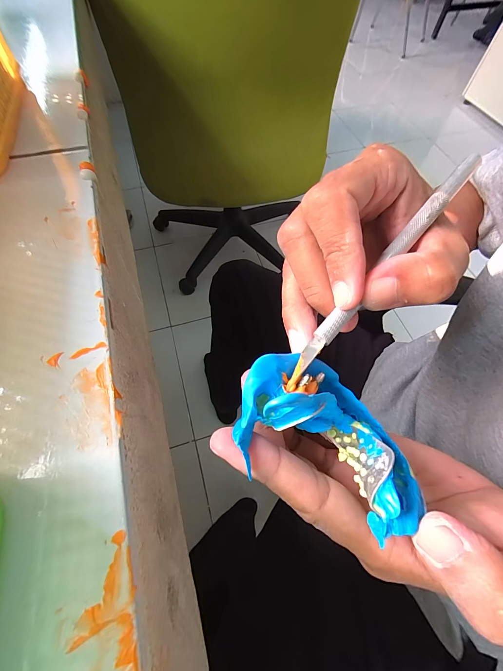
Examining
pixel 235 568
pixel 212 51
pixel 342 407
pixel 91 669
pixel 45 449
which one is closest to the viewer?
pixel 91 669

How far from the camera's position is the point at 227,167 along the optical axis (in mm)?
678

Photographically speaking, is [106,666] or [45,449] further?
[45,449]

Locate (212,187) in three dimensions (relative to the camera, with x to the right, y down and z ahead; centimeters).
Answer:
(-9.6, -36.6, 70.0)

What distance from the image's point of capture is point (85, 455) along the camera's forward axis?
0.288 ft

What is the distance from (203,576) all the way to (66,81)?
2.265ft

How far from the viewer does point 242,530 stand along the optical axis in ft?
2.024

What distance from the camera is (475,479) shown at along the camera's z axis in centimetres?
15.0

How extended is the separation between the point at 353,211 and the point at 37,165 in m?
0.172

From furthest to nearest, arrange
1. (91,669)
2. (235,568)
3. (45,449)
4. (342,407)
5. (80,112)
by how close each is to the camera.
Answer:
(235,568)
(80,112)
(342,407)
(45,449)
(91,669)

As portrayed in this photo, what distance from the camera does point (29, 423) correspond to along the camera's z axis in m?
0.092

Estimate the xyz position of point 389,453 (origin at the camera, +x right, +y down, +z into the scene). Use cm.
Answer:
(5.0, 4.3, 10.2)

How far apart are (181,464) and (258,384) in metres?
0.805

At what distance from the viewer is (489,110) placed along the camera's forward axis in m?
1.560

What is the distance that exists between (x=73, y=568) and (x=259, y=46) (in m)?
0.750

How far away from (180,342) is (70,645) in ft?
3.088

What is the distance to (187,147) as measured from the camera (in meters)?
0.634

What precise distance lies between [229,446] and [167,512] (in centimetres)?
5.1

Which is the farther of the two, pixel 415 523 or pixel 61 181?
pixel 61 181

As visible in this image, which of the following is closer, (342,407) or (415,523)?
(415,523)

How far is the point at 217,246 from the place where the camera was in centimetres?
109.4

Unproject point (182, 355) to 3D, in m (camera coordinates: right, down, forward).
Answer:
(-0.235, 0.069, 0.961)

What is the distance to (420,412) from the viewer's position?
0.881 ft
